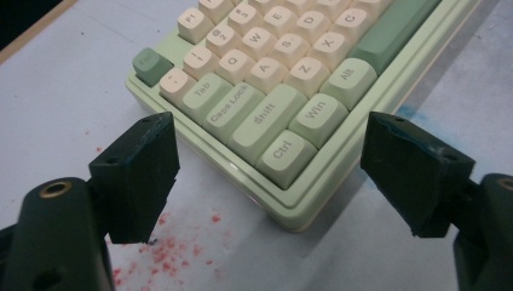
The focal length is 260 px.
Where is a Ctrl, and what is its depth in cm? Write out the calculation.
Position in the image: (284, 150)
Opposite edges: (270, 177), (301, 137)
Size in pixels = √((301 - 270)² + (177 - 137)²) = 51 px
True size ≈ 2.1 cm
Depth = focal length × true size / size in pixels = 260 × 2.1 / 51 = 10.7 cm
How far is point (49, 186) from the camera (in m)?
0.070
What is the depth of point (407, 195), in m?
0.082
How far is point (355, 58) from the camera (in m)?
0.122
